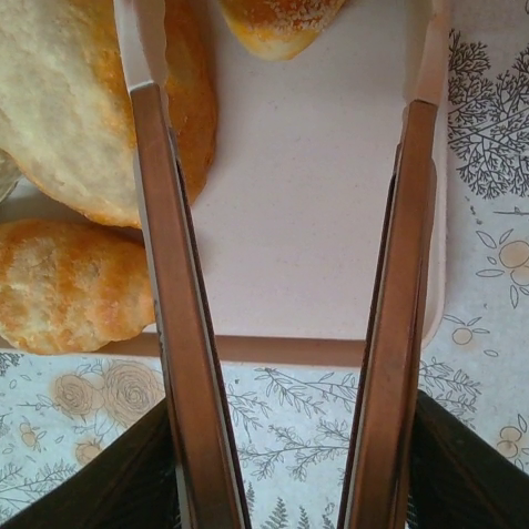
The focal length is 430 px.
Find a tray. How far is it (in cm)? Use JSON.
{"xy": [290, 209], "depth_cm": 19.8}
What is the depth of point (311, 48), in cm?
18.2
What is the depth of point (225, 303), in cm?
21.5
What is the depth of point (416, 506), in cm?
8.3
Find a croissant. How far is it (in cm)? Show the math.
Pixel: (58, 286)
Opposite edges: (37, 220), (44, 353)
Apparent size = sqrt((44 - 37)**2 + (353 - 220)**2) = 133 px
Physical size ~ 6.3 cm
Distance = focal length * physical size / apparent size = 430 * 6.3 / 133 = 20.4 cm
